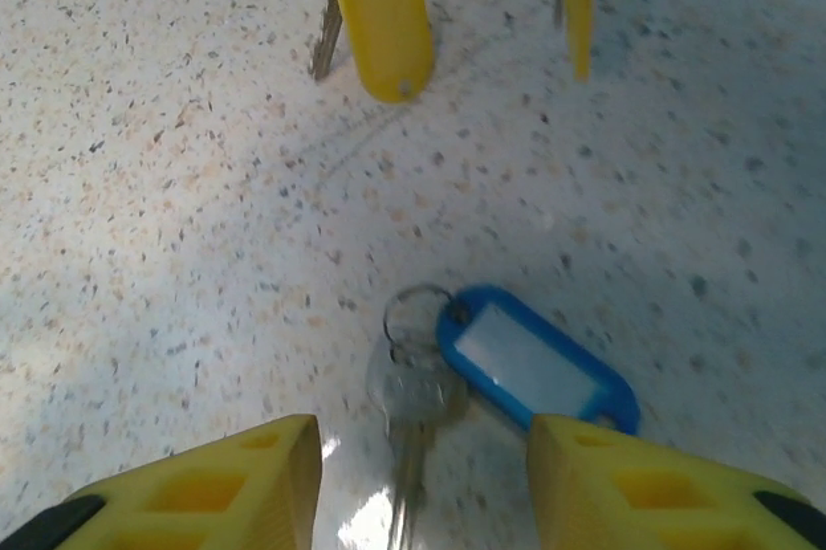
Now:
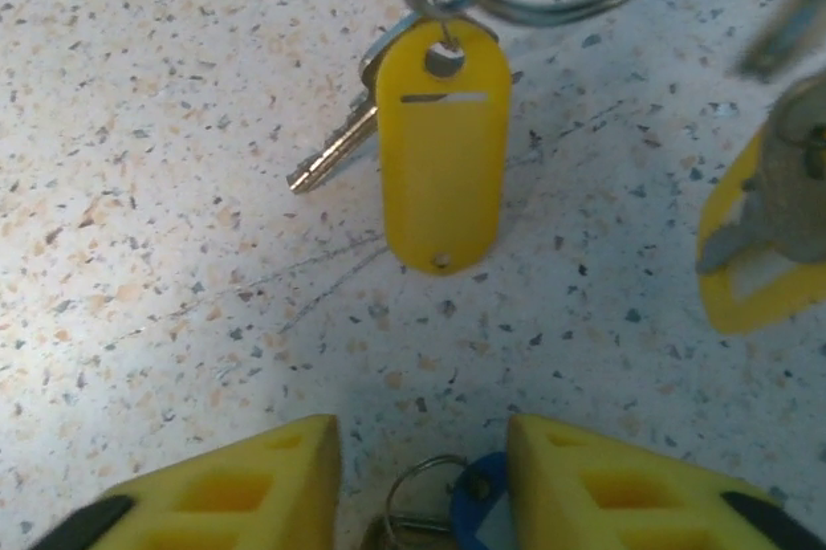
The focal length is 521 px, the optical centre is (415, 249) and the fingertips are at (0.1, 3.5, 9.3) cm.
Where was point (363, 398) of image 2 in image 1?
[375, 229]
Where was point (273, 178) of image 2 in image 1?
[308, 75]
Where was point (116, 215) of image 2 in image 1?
[199, 116]
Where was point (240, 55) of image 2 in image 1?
out of view
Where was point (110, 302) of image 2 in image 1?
[198, 179]
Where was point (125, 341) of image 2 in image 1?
[209, 204]
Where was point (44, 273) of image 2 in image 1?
[154, 163]
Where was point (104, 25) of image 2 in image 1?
out of view
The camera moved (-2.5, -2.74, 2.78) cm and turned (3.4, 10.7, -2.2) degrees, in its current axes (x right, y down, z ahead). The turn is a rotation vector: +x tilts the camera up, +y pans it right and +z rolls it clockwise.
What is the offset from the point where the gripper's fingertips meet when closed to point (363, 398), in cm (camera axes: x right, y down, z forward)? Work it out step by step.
Match in image 1: (375, 229)
Lens distortion: small
Without the rotation = (375, 229) rotated by (-3.4, -10.7, 2.2) degrees = (275, 256)
Shift in y = 256 − 398 = -142 px
Pixels from centre = 256 − 249 = 7 px
Depth = (focal length × move down − pixels from centre × move ahead) ÷ shift = (521 × (-2.74) − 7 × 2.78) ÷ (-142) = (-1427.54 − 19.46) ÷ (-142) = -1447 ÷ (-142) = 10.2 cm
Right of the camera = (x − centre x) × depth ÷ focal length = (363 − 415) × 10.2 ÷ 521 = -1.0 cm
Down from the camera = (y − centre y) × depth ÷ focal length = (398 − 249) × 10.2 ÷ 521 = 2.9 cm
Offset = (right, down, depth) − fingertips = (-1.0, 2.9, 10.2) − (0.1, 3.5, 9.3) = (-1.1, -0.6, 0.9) cm
Between the fingers? maybe
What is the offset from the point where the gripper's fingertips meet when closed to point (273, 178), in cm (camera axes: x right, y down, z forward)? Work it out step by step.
Match in image 1: (308, 75)
Lens distortion: small
Without the rotation = (308, 75) rotated by (-3.4, -10.7, 2.2) degrees = (211, 94)
Shift in y = 94 − 178 = -84 px
Pixels from centre = 94 − 249 = -155 px
Depth = (focal length × move down − pixels from centre × move ahead) ÷ shift = (521 × (-2.74) − (-155) × 2.78) ÷ (-84) = (-1427.54 − (-430.9)) ÷ (-84) = -996.64 ÷ (-84) = 11.9 cm
Right of the camera = (x − centre x) × depth ÷ focal length = (273 − 415) × 11.9 ÷ 521 = -3.2 cm
Down from the camera = (y − centre y) × depth ÷ focal length = (178 − 249) × 11.9 ÷ 521 = -1.6 cm
Offset = (right, down, depth) − fingertips = (-3.2, -1.6, 11.9) − (0.1, 3.5, 9.3) = (-3.3, -5.1, 2.6) cm
Between the fingers? no
